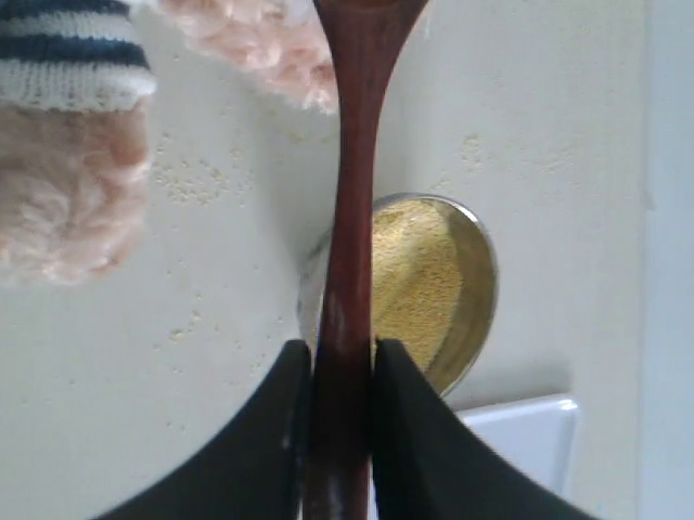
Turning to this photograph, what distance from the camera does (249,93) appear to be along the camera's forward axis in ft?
1.03

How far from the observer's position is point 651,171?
53.7 cm

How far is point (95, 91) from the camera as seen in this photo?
0.472ft

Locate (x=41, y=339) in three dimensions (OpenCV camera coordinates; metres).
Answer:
(-0.156, 0.053, 0.278)

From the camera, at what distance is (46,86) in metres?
0.14

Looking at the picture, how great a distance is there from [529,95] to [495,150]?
59 millimetres

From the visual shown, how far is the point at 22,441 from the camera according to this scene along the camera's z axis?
0.918 feet

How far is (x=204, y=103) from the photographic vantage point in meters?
0.30

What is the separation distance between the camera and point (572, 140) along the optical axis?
18.77 inches

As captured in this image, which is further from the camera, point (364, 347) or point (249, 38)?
point (249, 38)

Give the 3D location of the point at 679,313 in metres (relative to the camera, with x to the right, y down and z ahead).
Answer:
(0.336, 0.077, 0.542)

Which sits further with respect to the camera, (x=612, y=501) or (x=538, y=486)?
(x=612, y=501)

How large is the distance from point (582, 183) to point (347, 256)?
1.469 feet

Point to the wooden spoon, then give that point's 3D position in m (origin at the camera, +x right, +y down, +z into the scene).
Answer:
[352,217], at (0.002, -0.004, 0.110)

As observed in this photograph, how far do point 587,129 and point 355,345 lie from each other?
454mm

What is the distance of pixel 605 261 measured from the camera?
533 millimetres

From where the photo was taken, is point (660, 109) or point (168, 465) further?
point (660, 109)

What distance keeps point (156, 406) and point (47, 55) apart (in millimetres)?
232

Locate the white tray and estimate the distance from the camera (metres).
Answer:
[522,432], 0.504 metres
